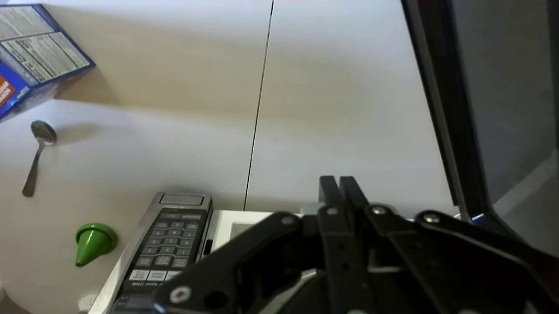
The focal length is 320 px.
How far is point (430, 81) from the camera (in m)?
0.478
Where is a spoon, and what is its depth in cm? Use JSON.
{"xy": [43, 133], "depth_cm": 49.3}
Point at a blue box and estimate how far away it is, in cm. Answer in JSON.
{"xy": [43, 56], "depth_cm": 36.9}
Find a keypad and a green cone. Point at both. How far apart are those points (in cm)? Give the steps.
Keypad: at (168, 244), depth: about 41.8 cm
Green cone: at (95, 241), depth: about 56.7 cm
Gap in the image plane: about 18.4 cm
Depth gap = 56.7 - 41.8 = 14.9 cm
Distance = sqrt(gap in the image plane^2 + depth gap^2) = sqrt(18.4^2 + 14.9^2) = 23.7 cm
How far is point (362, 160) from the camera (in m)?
0.540
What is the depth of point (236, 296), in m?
0.088
